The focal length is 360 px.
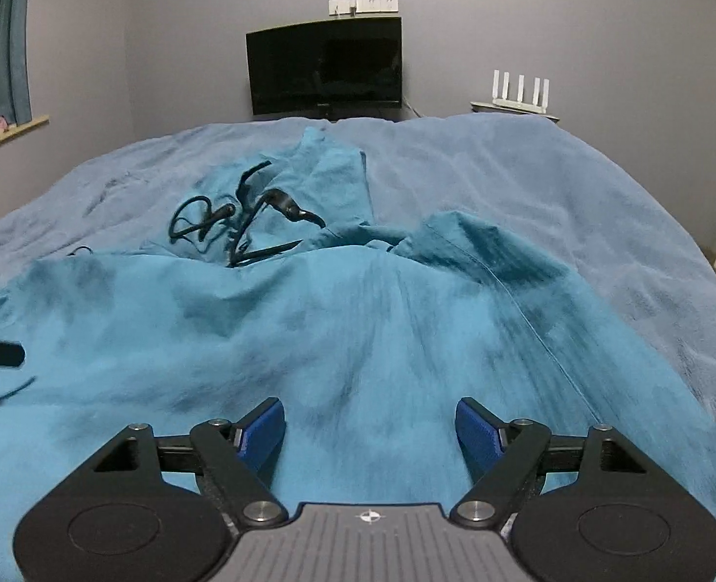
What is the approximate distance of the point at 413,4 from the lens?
1431mm

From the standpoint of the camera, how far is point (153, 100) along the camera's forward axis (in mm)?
1961

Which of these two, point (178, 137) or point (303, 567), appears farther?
point (178, 137)

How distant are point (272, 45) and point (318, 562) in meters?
2.027

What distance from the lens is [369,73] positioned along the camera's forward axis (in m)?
1.567

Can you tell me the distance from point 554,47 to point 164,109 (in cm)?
233.2

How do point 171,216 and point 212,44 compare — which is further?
point 212,44

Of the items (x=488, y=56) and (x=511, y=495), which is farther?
(x=488, y=56)

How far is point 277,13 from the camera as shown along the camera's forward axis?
5.191ft

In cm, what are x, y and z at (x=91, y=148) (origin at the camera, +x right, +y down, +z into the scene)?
(-181.8, -101.5, 189.8)

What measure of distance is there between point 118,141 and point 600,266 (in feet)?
9.506

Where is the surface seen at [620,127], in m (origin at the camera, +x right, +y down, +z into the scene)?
(1.392, -0.915, 1.468)

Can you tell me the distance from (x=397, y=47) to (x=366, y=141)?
1103 mm

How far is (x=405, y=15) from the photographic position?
1.476 meters

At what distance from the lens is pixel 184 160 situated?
2.626 feet

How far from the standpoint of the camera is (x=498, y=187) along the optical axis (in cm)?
56.0

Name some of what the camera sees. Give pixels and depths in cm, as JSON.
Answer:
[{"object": "bed", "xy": [539, 182], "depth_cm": 54.9}]

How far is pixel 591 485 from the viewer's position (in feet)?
0.182
